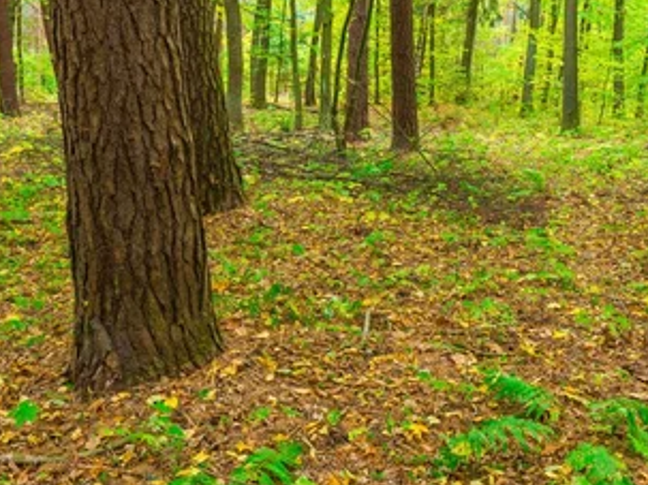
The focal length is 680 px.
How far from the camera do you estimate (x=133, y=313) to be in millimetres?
4053

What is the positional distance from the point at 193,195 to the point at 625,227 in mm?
5041

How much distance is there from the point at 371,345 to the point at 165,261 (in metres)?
1.53

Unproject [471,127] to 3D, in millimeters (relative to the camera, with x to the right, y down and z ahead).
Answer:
(3593, -2808, 16210)

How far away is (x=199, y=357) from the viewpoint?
4222mm

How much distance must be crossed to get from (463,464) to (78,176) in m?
2.58

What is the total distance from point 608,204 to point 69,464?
6.66 m

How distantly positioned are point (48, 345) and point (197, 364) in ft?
3.99

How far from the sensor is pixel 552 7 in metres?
21.2

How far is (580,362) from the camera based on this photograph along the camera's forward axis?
14.9ft

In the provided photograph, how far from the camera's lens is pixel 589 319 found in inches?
202

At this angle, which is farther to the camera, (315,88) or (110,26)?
(315,88)

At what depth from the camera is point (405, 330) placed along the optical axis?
493 cm

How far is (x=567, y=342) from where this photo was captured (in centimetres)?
481

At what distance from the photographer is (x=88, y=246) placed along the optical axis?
394cm

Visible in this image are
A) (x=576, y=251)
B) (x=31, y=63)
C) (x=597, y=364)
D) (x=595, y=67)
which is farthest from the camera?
(x=31, y=63)

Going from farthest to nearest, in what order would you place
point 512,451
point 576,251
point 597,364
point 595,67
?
point 595,67 → point 576,251 → point 597,364 → point 512,451

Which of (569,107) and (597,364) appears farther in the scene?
(569,107)

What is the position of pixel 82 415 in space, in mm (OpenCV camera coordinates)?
(-1324, 949, 3885)

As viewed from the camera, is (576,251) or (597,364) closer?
(597,364)

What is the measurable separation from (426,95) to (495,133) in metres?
6.85

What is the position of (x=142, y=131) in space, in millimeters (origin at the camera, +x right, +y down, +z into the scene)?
(-990, -614, 3770)

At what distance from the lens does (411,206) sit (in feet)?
25.1
